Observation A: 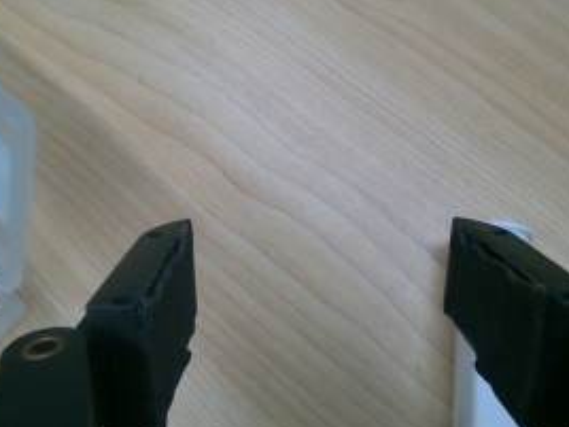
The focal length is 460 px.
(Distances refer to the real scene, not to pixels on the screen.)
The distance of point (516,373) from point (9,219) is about 7 inches.
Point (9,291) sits 7 inches from the camera.
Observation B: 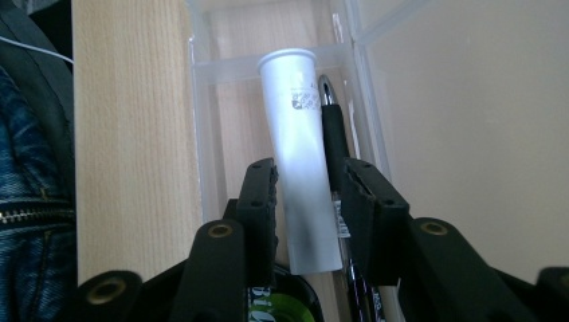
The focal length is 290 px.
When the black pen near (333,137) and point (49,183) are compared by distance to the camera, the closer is the black pen near (333,137).
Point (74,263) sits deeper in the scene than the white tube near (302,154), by 3 inches.
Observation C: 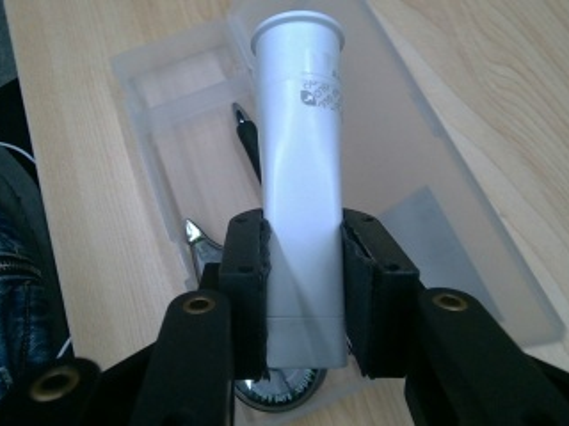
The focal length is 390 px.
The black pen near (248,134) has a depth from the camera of 8 inches.
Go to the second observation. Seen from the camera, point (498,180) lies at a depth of 5 inches.
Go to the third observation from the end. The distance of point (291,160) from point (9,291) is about 5 inches.
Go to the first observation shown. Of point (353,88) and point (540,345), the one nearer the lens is point (540,345).
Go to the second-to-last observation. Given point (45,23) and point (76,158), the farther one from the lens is point (45,23).
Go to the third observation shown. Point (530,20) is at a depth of 10 inches.
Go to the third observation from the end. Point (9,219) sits 7 inches from the camera.
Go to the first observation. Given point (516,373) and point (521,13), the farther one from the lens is point (521,13).
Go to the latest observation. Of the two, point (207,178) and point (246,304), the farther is point (207,178).
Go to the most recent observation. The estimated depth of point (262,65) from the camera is 4 inches.
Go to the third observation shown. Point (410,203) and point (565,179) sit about 3 inches from each other.
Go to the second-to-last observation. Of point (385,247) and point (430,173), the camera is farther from point (430,173).
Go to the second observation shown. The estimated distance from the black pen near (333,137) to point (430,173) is 2 inches.
